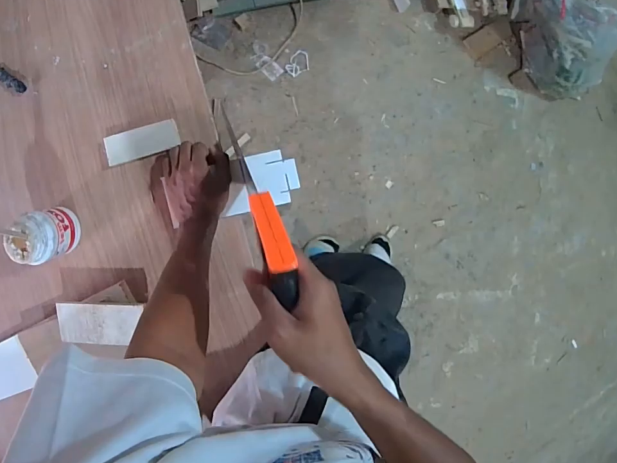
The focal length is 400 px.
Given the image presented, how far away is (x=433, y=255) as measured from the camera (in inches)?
57.74

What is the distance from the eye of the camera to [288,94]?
1318 millimetres

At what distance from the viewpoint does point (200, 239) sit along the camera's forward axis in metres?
0.50

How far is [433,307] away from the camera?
1.50 meters

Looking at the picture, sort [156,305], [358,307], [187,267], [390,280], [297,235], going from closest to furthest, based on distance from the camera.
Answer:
1. [156,305]
2. [187,267]
3. [358,307]
4. [390,280]
5. [297,235]

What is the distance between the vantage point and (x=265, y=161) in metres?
0.58

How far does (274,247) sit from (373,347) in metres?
0.29

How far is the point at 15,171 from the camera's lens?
541 mm

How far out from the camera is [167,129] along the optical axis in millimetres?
556

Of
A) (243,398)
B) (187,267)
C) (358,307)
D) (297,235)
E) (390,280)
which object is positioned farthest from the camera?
(297,235)

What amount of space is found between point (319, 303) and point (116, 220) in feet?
1.38

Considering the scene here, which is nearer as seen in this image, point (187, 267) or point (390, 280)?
point (187, 267)

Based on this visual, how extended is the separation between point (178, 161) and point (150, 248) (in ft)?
0.50

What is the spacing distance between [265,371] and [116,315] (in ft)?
0.81

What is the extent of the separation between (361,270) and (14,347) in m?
0.73

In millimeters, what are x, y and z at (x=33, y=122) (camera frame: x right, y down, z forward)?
(-460, -190, 536)

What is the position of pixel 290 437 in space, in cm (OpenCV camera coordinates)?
(-1.0, 19.4, 33.8)

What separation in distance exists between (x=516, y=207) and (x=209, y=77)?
1326mm

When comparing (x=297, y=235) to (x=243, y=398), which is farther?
(x=297, y=235)

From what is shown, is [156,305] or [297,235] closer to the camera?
[156,305]

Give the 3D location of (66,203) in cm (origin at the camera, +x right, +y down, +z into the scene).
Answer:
(-39.5, -4.8, 56.2)

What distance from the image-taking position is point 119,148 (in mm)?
546

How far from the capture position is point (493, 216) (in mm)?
1519
